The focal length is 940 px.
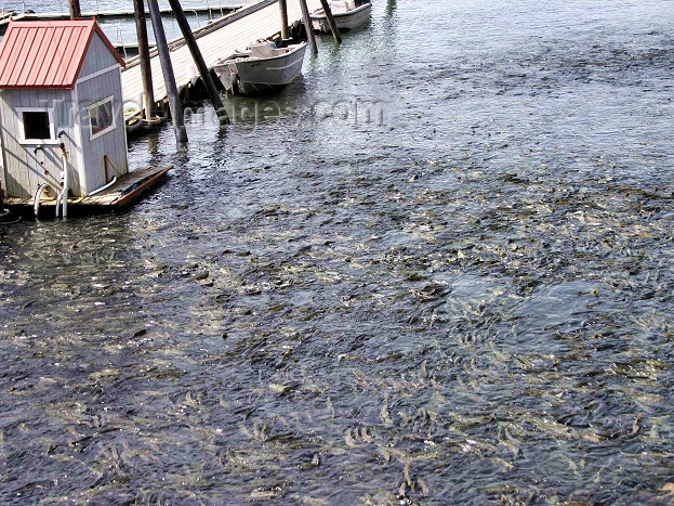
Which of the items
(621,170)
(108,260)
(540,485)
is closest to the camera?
(540,485)

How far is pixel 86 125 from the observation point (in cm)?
1972

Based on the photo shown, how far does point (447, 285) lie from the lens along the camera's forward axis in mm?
16594

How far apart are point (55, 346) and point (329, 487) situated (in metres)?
5.83

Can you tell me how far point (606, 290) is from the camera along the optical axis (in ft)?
52.9

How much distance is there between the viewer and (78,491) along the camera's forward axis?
11.0 metres

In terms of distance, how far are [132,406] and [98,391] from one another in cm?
72

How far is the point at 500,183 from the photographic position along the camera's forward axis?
22531 millimetres

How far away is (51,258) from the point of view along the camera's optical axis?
59.7 ft

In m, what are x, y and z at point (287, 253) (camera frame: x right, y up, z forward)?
(-0.98, 0.00, 18.49)

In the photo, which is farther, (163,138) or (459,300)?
(163,138)

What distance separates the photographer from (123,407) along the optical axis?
12.8 m

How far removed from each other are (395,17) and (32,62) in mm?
40725

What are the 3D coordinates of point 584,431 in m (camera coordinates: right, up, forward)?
(3.16, -2.27, 11.88)

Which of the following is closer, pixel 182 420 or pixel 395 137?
pixel 182 420

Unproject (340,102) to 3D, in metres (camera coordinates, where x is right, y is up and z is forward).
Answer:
(0.12, 5.35, 33.32)

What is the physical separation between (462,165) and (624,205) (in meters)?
5.01

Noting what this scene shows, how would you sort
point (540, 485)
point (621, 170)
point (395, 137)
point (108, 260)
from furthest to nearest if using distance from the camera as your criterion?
1. point (395, 137)
2. point (621, 170)
3. point (108, 260)
4. point (540, 485)

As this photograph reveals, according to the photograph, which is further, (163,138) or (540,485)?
(163,138)

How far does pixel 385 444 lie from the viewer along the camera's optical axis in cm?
1173

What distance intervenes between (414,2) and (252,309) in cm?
5194

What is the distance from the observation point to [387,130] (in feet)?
94.1

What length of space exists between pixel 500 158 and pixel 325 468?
15.0 metres
